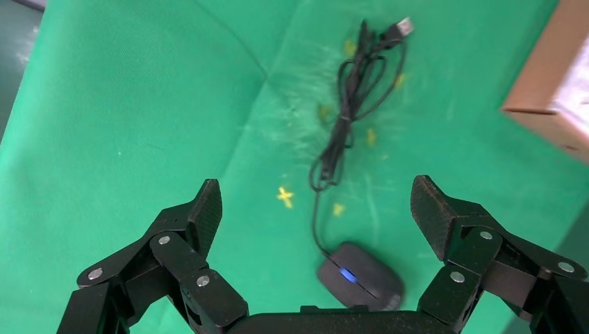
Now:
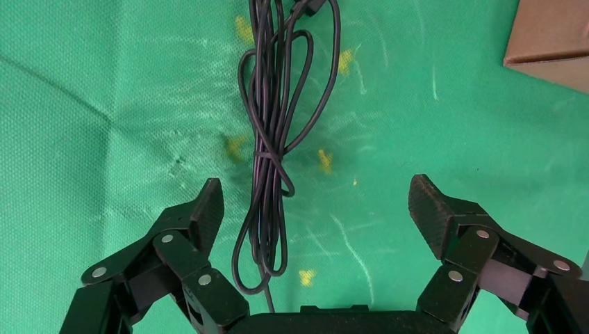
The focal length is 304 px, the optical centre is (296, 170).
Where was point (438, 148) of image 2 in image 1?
[443, 152]
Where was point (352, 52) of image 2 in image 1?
[406, 76]
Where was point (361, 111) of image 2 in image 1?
[400, 113]
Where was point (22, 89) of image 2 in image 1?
[234, 49]
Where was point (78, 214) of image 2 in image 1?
[233, 123]
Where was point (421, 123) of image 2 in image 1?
[436, 132]
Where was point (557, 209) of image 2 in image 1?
[522, 229]
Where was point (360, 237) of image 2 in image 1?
[378, 195]
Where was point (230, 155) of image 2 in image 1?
[320, 116]
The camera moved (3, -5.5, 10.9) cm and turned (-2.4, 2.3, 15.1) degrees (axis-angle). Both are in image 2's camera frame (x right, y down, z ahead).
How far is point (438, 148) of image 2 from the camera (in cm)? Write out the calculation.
Match in image 1: (443, 152)
Lens distortion: small
Corrected for the turn = (443, 152) rotated by (2.4, -2.3, -15.1) degrees = (418, 104)
Disparity in y = 104 − 148 = -44 px
Pixels from centre = 104 − 170 = -66 px
Depth = (focal length × move down − pixels from centre × move ahead) / disparity = (304 × (-5.5) − (-66) × 10.9) / (-44) = (-1672 − (-719.4)) / (-44) = -952.6 / (-44) = 21.7 cm
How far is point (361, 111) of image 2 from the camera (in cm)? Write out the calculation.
Match in image 1: (400, 113)
Lens distortion: small
Corrected for the turn = (400, 113) rotated by (2.4, -2.3, -15.1) degrees = (368, 77)
Disparity in y = 77 − 111 = -34 px
Pixels from centre = 77 − 170 = -93 px
Depth = (focal length × move down − pixels from centre × move ahead) / disparity = (304 × (-5.5) − (-93) × 10.9) / (-34) = (-1672 − (-1013.7)) / (-34) = -658.3 / (-34) = 19.4 cm
